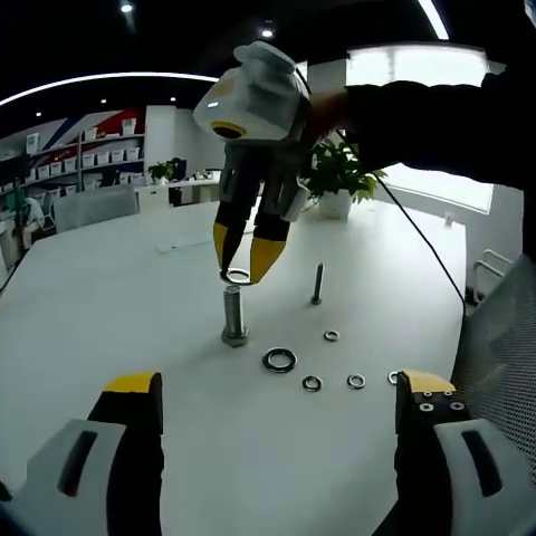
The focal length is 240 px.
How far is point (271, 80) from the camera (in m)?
0.113
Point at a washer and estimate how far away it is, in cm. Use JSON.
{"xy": [273, 352], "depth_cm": 24.5}
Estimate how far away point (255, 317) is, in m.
0.305
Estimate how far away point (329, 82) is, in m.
2.151
